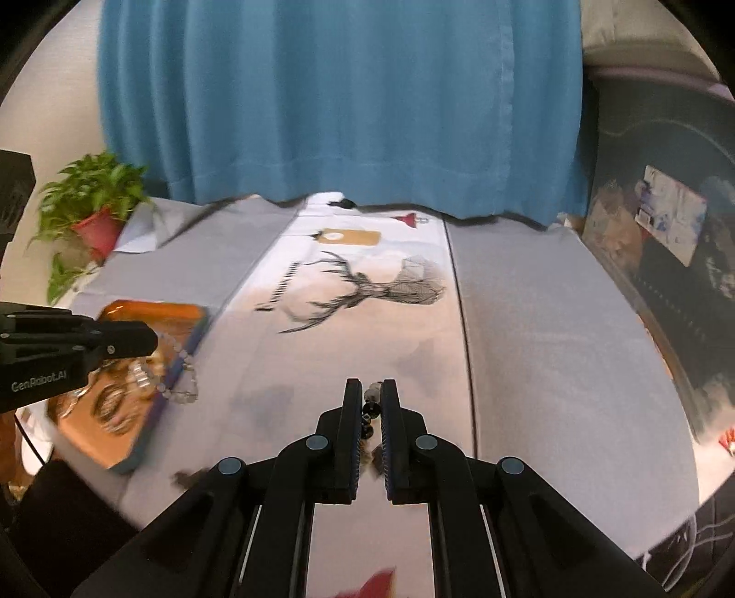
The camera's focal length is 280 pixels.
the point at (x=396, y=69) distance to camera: 37.4 centimeters
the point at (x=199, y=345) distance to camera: 30.8 centimeters
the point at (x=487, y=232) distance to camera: 52.7 centimeters
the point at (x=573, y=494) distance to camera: 16.2 centimeters
